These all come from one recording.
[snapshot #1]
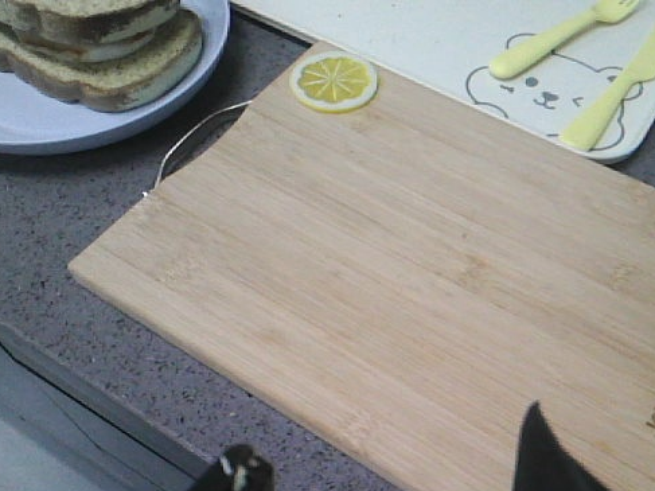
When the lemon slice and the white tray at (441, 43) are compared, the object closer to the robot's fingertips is the lemon slice.
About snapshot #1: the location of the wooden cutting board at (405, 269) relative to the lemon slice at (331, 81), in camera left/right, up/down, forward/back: 0.046 m right, 0.130 m down and 0.075 m back
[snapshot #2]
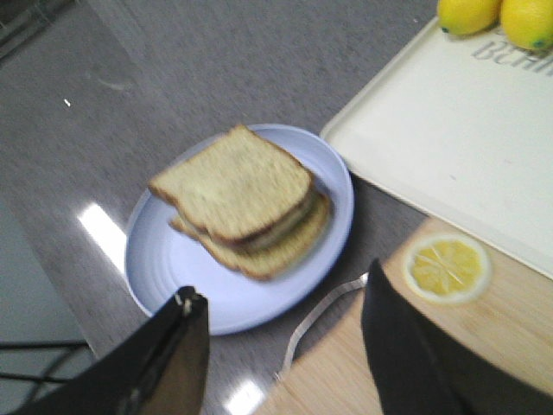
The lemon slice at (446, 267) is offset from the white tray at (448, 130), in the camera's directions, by 0.037 m left, 0.113 m down and 0.088 m back.
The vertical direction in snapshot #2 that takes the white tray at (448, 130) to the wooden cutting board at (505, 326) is down.
